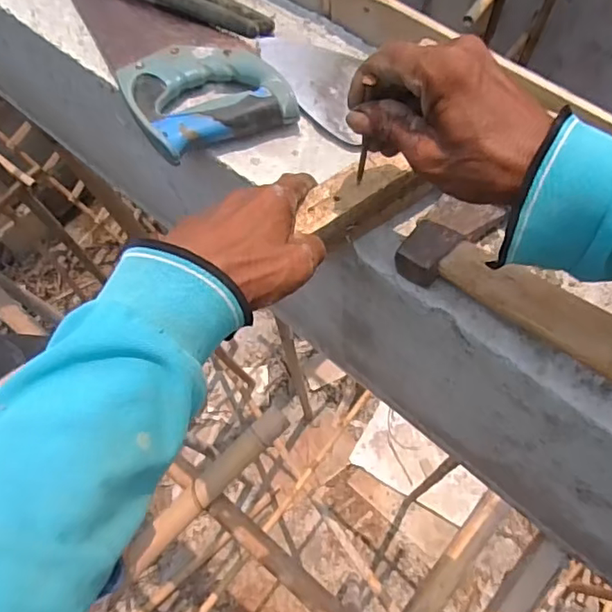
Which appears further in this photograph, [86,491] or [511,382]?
[511,382]

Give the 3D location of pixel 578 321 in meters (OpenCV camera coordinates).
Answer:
(0.182, 0.010, 0.359)

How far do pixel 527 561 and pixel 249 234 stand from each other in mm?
578

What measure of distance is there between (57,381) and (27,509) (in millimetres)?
56

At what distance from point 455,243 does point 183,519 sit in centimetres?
120.0

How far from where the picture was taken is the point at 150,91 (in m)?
0.49

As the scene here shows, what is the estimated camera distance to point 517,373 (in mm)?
392

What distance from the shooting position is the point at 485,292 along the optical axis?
38.4cm

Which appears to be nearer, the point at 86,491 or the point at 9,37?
the point at 86,491

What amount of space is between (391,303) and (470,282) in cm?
8.6

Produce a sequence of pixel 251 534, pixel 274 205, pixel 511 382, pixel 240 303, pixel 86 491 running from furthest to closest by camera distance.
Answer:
pixel 251 534 → pixel 511 382 → pixel 274 205 → pixel 240 303 → pixel 86 491

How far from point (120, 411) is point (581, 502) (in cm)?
42.8

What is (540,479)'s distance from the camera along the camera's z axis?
52.0 cm

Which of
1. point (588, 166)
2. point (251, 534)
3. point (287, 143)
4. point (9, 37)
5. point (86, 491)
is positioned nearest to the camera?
point (86, 491)

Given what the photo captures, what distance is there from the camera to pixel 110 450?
0.24 metres

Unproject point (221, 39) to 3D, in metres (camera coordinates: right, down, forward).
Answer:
(-0.079, -0.250, 0.520)

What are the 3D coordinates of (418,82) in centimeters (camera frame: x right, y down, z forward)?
(5.8, -11.6, 28.1)

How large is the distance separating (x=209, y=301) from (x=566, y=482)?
0.38 meters

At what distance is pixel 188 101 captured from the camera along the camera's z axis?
50.5 centimetres

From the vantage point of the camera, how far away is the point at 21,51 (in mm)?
658

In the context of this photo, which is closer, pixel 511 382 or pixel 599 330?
pixel 599 330

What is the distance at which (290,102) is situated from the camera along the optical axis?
0.47 meters

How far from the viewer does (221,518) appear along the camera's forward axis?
139.9 centimetres
